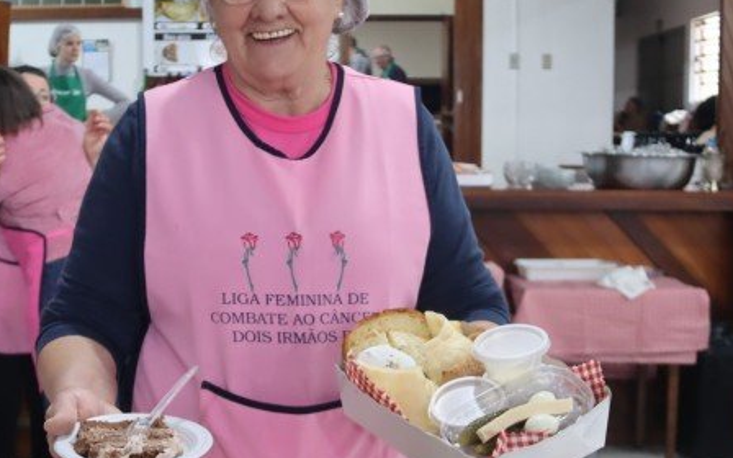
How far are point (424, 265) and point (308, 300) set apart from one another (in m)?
0.19

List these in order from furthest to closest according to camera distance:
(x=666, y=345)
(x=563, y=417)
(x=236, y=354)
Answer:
(x=666, y=345) → (x=236, y=354) → (x=563, y=417)

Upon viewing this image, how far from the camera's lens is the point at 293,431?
146cm

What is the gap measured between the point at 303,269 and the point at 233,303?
10cm

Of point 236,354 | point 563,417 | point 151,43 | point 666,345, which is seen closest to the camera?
point 563,417

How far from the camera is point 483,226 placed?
532cm

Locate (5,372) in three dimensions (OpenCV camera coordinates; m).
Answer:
(-1.20, 0.48, 3.78)

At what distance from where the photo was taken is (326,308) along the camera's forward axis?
1458 millimetres

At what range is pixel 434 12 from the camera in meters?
12.1

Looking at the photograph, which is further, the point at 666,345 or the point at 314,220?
the point at 666,345

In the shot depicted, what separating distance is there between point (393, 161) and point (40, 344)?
0.53 meters

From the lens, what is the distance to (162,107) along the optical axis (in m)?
1.52

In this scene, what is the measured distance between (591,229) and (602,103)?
3192 millimetres

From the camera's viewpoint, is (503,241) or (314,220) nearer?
(314,220)

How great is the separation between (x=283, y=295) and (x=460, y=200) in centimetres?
30

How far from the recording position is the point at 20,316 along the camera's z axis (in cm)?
366

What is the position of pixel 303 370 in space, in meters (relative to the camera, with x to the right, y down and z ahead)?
(-0.08, 0.18, 1.46)

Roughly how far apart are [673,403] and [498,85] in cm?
378

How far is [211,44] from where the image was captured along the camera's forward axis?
1681mm

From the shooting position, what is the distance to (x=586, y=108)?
327 inches

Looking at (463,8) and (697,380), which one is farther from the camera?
(463,8)

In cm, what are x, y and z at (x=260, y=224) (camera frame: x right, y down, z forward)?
(-13, -1, 146)

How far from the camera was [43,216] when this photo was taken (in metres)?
3.62
